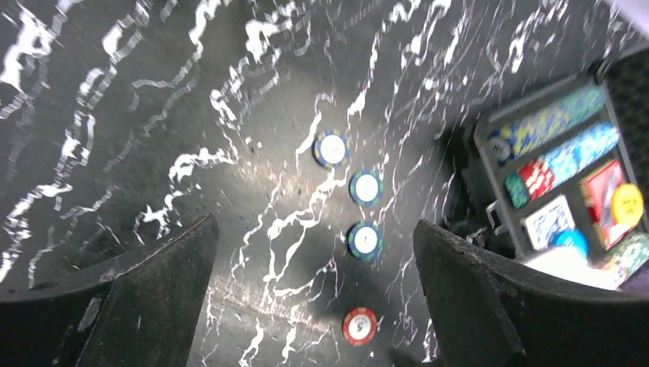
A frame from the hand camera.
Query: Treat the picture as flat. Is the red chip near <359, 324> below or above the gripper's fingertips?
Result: Below
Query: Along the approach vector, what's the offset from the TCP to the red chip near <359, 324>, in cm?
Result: 3.2
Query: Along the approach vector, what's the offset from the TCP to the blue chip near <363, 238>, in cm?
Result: 10.4
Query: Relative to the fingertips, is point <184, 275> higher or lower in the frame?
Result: Lower
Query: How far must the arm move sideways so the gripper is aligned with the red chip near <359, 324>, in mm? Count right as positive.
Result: +47
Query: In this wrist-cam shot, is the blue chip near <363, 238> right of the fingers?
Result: Yes
